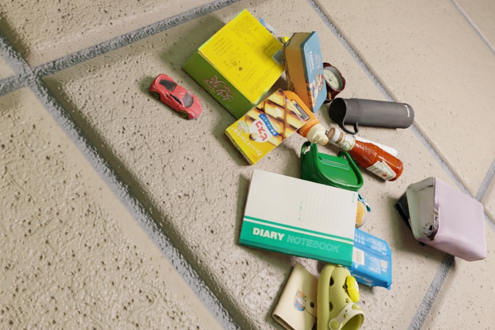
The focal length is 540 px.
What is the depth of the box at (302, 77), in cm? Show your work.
Edges: (301, 32), (312, 112)
True size parallel to the image plane ≈ 17.6 cm
Size in pixels = √((312 - 301)² + (112 - 32)²) = 81 px
Distance = focal length × true size / size in pixels = 540 × 17.6 / 81 = 117.3 cm
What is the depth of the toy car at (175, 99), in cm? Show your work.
Edges: (152, 81), (201, 114)
True size parallel to the image plane ≈ 10.9 cm
Size in pixels = √((201 - 152)² + (114 - 81)²) = 59 px
Distance = focal length × true size / size in pixels = 540 × 10.9 / 59 = 99.8 cm
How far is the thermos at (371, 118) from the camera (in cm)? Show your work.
Edges: (328, 114), (414, 117)
True size parallel to the image plane ≈ 21.1 cm
Size in pixels = √((414 - 328)² + (117 - 114)²) = 86 px
Distance = focal length × true size / size in pixels = 540 × 21.1 / 86 = 132.5 cm
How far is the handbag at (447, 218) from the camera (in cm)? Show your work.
Edges: (396, 203), (487, 252)
True size parallel to the image plane ≈ 23.8 cm
Size in pixels = √((487 - 396)² + (252 - 203)²) = 103 px
Distance = focal length × true size / size in pixels = 540 × 23.8 / 103 = 124.8 cm
